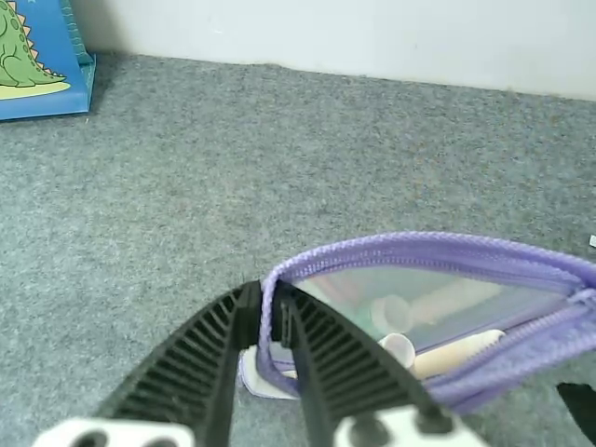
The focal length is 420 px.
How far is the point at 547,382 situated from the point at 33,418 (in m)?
0.374

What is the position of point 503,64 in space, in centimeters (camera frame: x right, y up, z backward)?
(24.4, 17.8, -48.6)

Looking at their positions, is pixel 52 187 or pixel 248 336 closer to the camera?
pixel 248 336

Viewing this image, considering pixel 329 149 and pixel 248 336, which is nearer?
pixel 248 336

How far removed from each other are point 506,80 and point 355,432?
52.9 centimetres

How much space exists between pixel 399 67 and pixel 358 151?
0.149m

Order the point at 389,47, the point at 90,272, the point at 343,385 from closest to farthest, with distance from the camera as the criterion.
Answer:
the point at 343,385 < the point at 90,272 < the point at 389,47

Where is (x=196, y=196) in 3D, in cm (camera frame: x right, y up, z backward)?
(-8.7, 2.3, -39.6)

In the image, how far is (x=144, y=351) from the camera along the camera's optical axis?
321mm

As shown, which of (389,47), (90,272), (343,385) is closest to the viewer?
(343,385)

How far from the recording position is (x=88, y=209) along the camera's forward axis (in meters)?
0.380

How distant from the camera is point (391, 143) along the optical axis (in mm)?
434

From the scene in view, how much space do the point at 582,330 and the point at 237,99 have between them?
38.7 cm

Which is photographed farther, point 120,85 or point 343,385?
point 120,85

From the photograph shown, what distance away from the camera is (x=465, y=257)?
0.150 m

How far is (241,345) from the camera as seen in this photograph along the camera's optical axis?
4.60 inches

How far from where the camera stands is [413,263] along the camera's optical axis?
153 millimetres

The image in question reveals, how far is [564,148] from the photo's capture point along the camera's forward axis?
17.44 inches

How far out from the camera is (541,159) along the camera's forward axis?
1.422 ft

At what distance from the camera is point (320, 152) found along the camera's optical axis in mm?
427

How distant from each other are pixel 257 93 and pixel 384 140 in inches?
5.70

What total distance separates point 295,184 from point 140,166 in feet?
0.493

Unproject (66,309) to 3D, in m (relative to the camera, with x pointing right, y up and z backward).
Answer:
(-0.173, -0.069, -0.329)
